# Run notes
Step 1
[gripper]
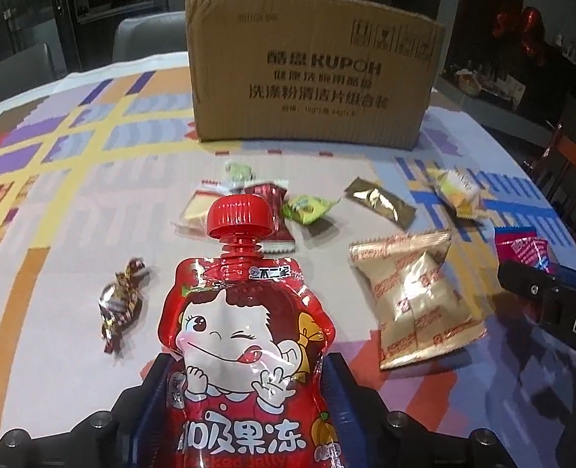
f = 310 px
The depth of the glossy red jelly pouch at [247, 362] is 104mm.
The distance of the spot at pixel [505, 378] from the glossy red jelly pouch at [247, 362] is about 177mm.
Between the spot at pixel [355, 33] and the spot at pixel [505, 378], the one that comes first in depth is the spot at pixel [505, 378].
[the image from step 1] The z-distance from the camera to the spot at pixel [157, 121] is 339mm.
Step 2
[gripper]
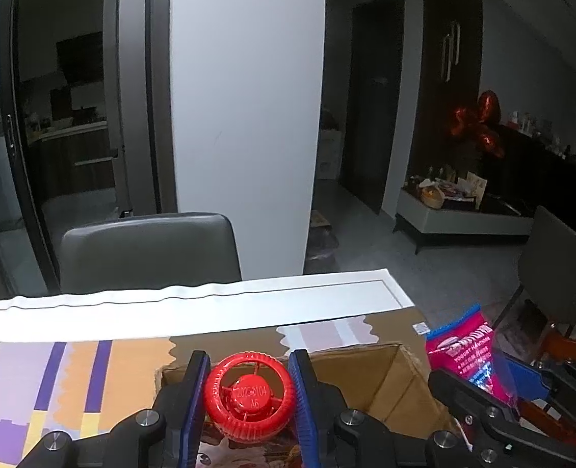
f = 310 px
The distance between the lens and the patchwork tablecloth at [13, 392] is 286mm.
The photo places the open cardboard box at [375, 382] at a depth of 294mm.
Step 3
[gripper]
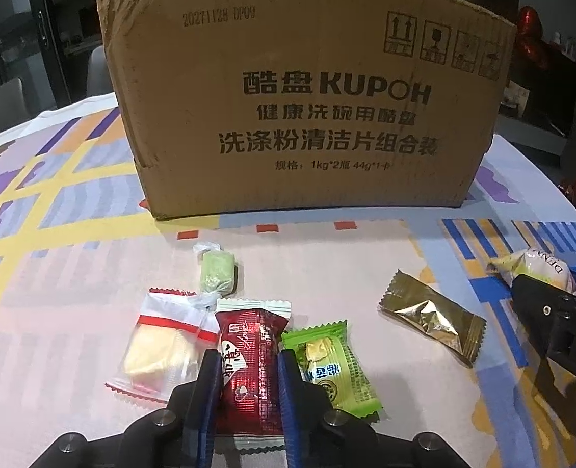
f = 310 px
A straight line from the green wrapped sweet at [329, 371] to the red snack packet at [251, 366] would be 31mm long.
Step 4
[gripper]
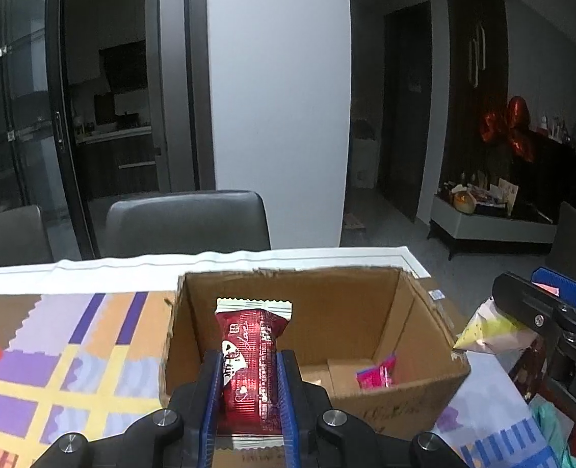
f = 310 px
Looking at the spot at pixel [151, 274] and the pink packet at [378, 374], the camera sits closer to the pink packet at [378, 374].
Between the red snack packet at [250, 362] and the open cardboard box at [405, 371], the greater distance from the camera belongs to the open cardboard box.
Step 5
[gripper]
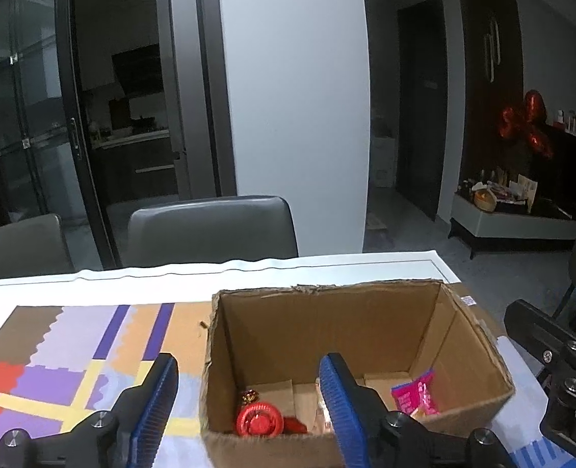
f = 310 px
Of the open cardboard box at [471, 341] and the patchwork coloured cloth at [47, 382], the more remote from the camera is the patchwork coloured cloth.
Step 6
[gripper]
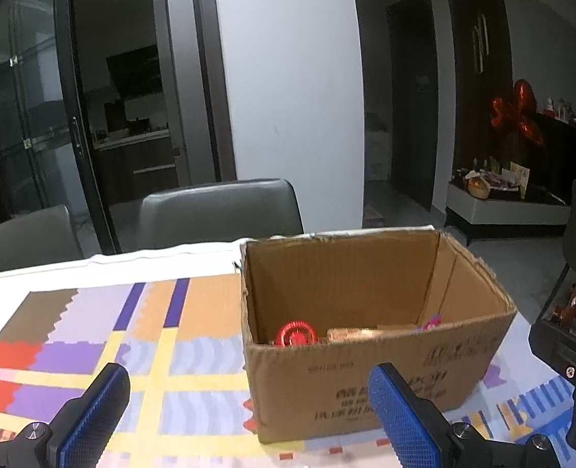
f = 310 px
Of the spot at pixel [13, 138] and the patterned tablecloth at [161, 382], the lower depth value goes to the patterned tablecloth at [161, 382].
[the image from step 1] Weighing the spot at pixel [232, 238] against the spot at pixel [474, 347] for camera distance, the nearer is the spot at pixel [232, 238].
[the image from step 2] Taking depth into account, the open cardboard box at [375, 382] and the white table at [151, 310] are 390mm apart.
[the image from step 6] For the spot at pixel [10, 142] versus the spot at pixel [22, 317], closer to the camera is the spot at pixel [22, 317].
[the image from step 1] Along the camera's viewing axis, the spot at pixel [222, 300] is 121mm out.
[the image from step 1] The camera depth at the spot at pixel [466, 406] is 144mm.
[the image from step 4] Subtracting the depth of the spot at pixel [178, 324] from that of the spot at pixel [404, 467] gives -185mm.
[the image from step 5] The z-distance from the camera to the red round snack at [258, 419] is 174mm.
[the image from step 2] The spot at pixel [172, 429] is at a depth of 64mm.
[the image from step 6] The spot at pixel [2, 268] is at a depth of 644mm.
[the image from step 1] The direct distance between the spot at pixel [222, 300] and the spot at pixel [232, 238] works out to 30mm.
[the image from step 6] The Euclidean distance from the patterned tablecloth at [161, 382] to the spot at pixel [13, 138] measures 1734mm.
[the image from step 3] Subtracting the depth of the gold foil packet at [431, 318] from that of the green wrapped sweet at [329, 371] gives -27mm.
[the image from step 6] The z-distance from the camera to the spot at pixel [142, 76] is 2951mm.
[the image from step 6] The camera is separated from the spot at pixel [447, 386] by 242mm.
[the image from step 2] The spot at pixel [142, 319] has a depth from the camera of 474mm.
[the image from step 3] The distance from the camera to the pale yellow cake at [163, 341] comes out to 123mm.
